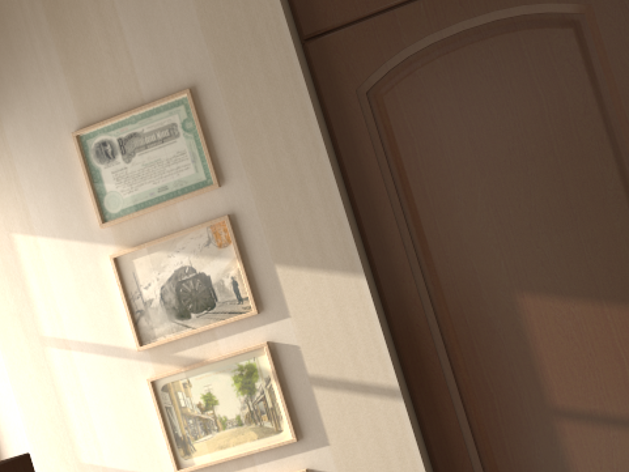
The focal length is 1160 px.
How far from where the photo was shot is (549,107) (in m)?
2.09

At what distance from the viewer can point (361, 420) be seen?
218 centimetres

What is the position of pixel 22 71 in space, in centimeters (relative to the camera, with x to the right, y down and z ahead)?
(-58, -33, 238)

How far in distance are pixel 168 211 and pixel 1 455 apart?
63cm

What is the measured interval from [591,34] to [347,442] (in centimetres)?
88

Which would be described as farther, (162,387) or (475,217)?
(162,387)

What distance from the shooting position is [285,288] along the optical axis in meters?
2.22

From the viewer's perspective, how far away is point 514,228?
2113mm

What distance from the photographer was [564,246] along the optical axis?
6.84ft

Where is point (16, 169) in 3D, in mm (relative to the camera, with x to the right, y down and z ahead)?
(-601, -134, 2391)

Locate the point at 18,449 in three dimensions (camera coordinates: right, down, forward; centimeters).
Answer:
(-61, 44, 241)

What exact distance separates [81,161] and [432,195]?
0.70 metres

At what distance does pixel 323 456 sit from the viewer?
2.20 metres

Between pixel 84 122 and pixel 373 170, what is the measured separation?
0.60 metres

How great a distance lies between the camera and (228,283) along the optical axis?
88.6 inches

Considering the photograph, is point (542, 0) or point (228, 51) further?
point (228, 51)

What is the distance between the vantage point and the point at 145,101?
230 centimetres

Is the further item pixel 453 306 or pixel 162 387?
pixel 162 387

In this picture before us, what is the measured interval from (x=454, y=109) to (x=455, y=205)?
0.18 meters

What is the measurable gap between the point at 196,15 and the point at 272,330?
622 mm

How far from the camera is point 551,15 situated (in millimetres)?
2088
